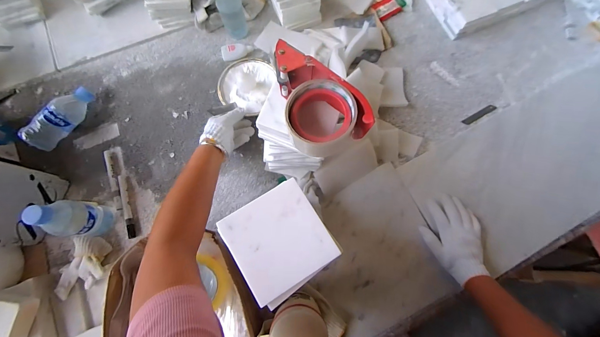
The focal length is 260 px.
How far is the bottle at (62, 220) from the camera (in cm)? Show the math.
Opposite edges: (20, 218), (115, 218)
Physical size across the view: about 18.2 cm
Size in pixels = 115 - 20 = 95 px
Depth = focal length * physical size / size in pixels = 260 * 18.2 / 95 = 49.8 cm
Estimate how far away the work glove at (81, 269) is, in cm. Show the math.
Opposite edges: (90, 236), (64, 300)
Physical size across the view: about 14.1 cm
Size in pixels = sqrt((90 - 64)^2 + (300 - 236)^2) = 69 px
Depth = focal length * physical size / size in pixels = 260 * 14.1 / 69 = 53.1 cm
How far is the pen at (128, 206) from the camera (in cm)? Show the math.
Opposite edges: (120, 175), (132, 238)
Physical size across the view: about 14.5 cm
Size in pixels = sqrt((132 - 120)^2 + (238 - 175)^2) = 64 px
Depth = focal length * physical size / size in pixels = 260 * 14.5 / 64 = 58.9 cm
